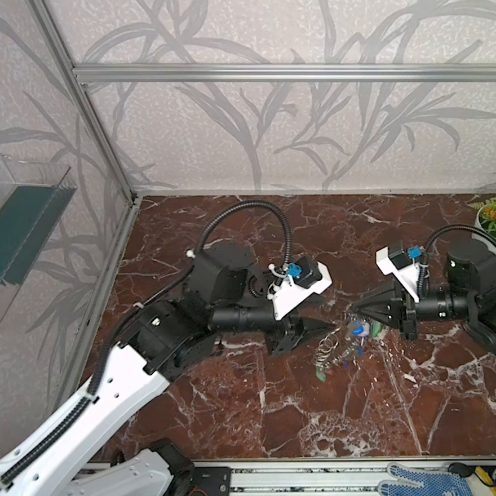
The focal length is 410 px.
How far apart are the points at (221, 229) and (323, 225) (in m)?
0.287
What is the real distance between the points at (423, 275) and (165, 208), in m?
0.849
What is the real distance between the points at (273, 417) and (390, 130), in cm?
77.3
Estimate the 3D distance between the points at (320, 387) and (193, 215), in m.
0.607
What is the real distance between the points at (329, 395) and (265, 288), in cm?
37.7
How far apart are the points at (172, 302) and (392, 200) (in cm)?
84.8
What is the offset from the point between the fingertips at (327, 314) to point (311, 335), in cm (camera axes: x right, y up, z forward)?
-2.5, -2.5, -3.0
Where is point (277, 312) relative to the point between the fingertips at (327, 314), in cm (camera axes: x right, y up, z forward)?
-7.3, 1.6, -6.9
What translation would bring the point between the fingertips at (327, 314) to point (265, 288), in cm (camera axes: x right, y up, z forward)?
-9.3, 4.2, -2.3
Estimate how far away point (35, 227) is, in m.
0.676
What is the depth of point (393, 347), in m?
0.934
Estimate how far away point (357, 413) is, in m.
0.843
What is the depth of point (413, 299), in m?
0.628
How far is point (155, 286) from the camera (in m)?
1.039
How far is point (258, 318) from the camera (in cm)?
55.6
